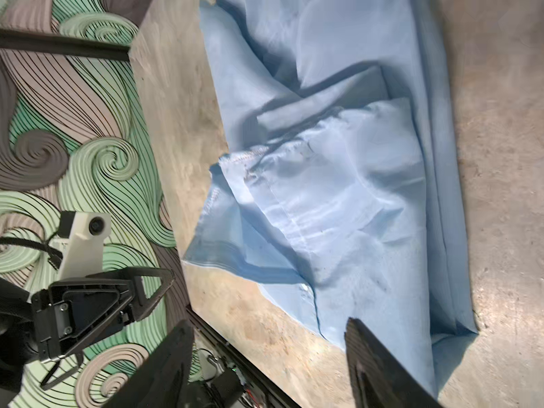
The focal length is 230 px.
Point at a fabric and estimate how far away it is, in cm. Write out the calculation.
Location: (331, 218)
Endpoints: (207, 197), (461, 197)
Size in pixels = 461 - 207 = 254 px
Physical size ≈ 22.3 cm
Distance = focal length × physical size / size in pixels = 230 × 22.3 / 254 = 20.2 cm
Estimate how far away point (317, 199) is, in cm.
20.7
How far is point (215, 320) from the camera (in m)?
0.595
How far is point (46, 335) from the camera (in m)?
0.216
